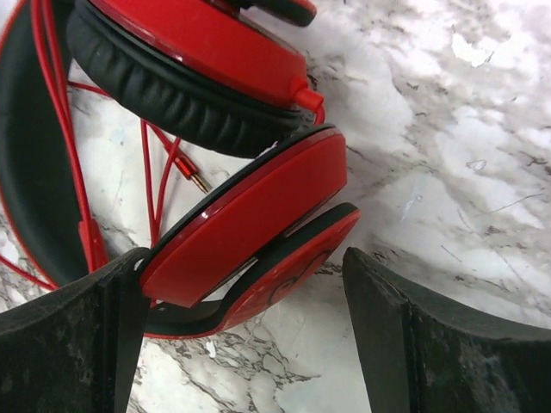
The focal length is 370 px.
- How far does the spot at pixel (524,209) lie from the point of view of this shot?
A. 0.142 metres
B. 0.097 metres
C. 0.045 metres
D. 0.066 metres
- A
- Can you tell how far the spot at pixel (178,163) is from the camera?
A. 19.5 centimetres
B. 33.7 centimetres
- A
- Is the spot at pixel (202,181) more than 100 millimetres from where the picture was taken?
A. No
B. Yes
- B
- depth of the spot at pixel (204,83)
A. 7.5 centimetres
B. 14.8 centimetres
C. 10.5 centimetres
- C
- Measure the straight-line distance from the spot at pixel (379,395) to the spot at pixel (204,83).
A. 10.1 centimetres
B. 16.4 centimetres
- A
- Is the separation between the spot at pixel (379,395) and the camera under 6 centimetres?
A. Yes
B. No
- B
